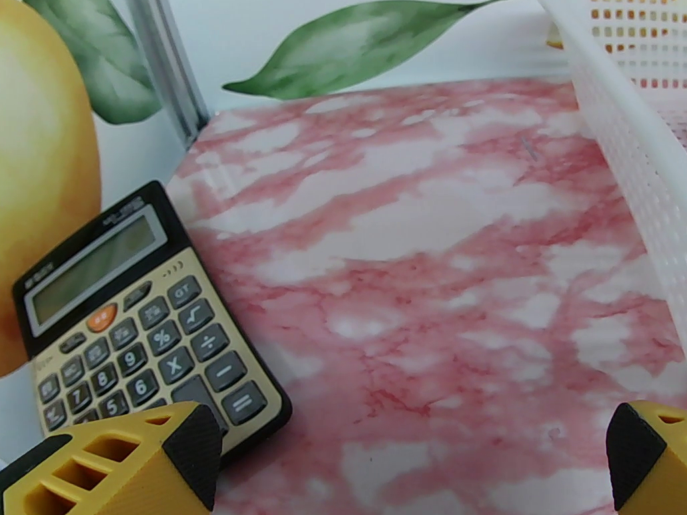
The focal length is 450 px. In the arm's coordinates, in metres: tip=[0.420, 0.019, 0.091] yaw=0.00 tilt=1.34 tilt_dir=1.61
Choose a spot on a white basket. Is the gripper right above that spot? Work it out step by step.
White basket: at (660, 51)
Going straight down, the gripper lands at: (427, 499)
Error right in the picture ≈ 0.210 m
Error up in the picture ≈ 0.260 m
Picture right, in the arm's axes = (cos(yaw), sin(yaw)) = (cos(0.00), sin(0.00)) = (1.000, 0.000)
Picture up, in the arm's axes = (-sin(yaw), cos(yaw)) = (0.000, 1.000)
Move = error right · picture right + error up · picture up = 0.210 · (1.000, 0.000) + 0.260 · (0.000, 1.000) = (0.210, 0.260) m
Goal = tip + move = (0.420, 0.019) + (0.210, 0.260) = (0.630, 0.279) m
Distance to move = √(0.210² + 0.260²) = 0.334 m
Lined up (within 0.02 m)? 0.334 ≥ 0.02, so no
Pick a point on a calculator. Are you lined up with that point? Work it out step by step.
Calculator: at (127, 326)
Going straight down, the gripper lands at: (427, 499)
Error right in the picture ≈ -0.154 m
Error up in the picture ≈ 0.077 m
Picture right, in the arm's axes = (cos(yaw), sin(yaw)) = (cos(0.00), sin(0.00)) = (1.000, 0.000)
Picture up, in the arm's axes = (-sin(yaw), cos(yaw)) = (0.000, 1.000)
Move = error right · picture right + error up · picture up = -0.154 · (1.000, 0.000) + 0.077 · (0.000, 1.000) = (-0.154, 0.077) m
Goal = tip + move = (0.420, 0.019) + (-0.154, 0.077) = (0.266, 0.096) m
Distance to move = √((-0.154)² + 0.077²) = 0.172 m
Lined up (within 0.02 m)? 0.172 ≥ 0.02, so no
